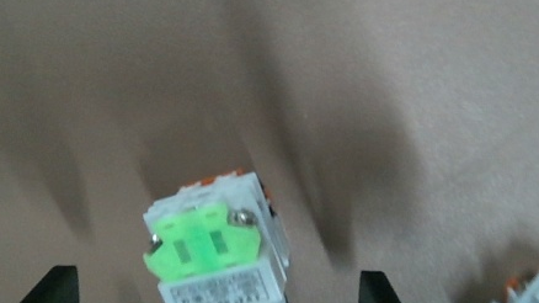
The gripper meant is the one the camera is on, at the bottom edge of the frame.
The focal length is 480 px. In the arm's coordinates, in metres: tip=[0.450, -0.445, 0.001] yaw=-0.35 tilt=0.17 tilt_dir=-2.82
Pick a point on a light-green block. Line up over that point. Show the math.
Light-green block: at (208, 239)
Going straight down, the gripper lands at: (220, 299)
Error right in the image ≈ 0.003 m
Error up in the image ≈ 0.034 m
Image right, in the arm's axes = (cos(yaw), sin(yaw)) = (cos(-0.35), sin(-0.35)) = (0.939, -0.343)
Image up, in the arm's axes = (-sin(yaw), cos(yaw)) = (0.343, 0.939)
Move = error right × image right + error up × image up = 0.003 × (0.939, -0.343) + 0.034 × (0.343, 0.939) = (0.014, 0.031) m
Target = tip + move = (0.450, -0.445) + (0.014, 0.031) = (0.464, -0.414) m
Length of the move = √(0.014² + 0.031²) = 0.034 m
Lined up already (within 0.02 m)? 0.034 ≥ 0.02, so no
